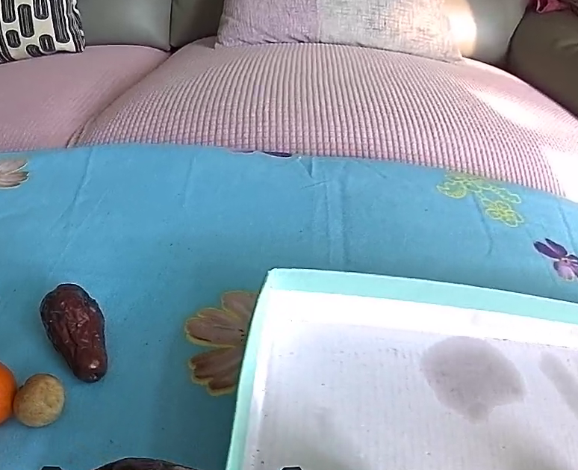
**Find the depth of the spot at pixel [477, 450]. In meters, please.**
0.183 meters

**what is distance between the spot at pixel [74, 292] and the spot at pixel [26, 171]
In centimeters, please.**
22.4 centimeters

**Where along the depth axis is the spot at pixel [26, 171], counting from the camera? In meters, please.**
0.372 meters

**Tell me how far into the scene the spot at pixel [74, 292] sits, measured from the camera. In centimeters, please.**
21.4 centimeters

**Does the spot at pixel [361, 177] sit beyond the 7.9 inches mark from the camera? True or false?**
true

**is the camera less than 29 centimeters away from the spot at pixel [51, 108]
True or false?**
false

